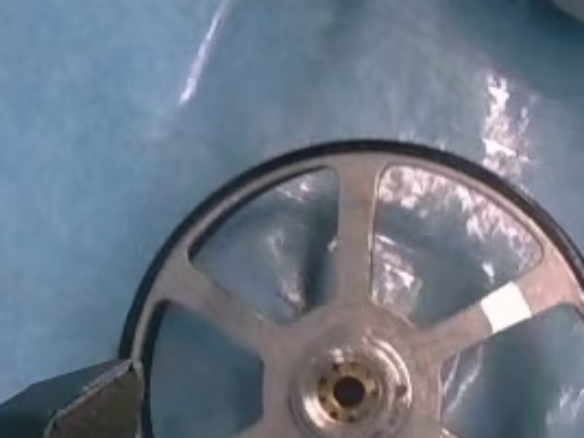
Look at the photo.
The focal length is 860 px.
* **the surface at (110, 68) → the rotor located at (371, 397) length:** 8.6 cm.
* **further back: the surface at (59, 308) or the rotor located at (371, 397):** The surface at (59, 308).
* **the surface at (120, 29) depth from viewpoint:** 17.5 cm.
